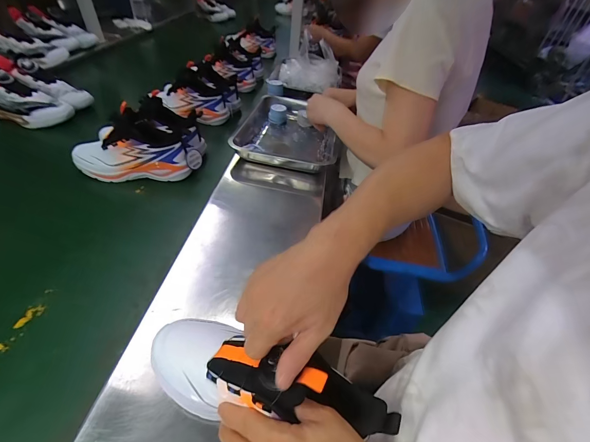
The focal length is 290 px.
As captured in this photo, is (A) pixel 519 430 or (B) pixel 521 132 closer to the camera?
(A) pixel 519 430

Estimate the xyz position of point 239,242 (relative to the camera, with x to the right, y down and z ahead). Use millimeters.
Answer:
(-102, 40, 532)

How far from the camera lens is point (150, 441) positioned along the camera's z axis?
0.321 m

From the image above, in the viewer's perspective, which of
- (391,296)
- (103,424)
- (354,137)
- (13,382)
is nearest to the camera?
(103,424)

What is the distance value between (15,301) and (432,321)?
105.5 cm

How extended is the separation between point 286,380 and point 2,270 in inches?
21.57

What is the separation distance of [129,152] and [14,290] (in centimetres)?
31.9

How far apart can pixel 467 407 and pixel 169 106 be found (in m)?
0.946

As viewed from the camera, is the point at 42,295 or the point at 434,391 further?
the point at 42,295

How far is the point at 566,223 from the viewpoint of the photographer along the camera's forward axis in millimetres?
213

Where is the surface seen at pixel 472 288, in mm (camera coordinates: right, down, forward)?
(575, 218, 946)

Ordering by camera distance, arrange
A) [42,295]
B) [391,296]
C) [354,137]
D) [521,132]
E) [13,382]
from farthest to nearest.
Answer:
1. [391,296]
2. [354,137]
3. [42,295]
4. [13,382]
5. [521,132]

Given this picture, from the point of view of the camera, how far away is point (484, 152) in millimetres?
294

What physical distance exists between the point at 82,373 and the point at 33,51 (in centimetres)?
116.9

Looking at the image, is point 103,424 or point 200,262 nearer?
point 103,424

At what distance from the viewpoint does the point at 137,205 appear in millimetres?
629

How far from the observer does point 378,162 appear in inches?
23.01

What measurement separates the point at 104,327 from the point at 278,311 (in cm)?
33.3

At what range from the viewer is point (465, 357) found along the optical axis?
26.5cm

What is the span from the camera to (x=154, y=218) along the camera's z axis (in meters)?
0.606

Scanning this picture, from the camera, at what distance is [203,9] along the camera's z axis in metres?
2.010

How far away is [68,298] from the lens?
455 millimetres

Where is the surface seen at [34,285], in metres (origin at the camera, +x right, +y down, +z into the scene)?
(-0.421, 0.104, 0.471)
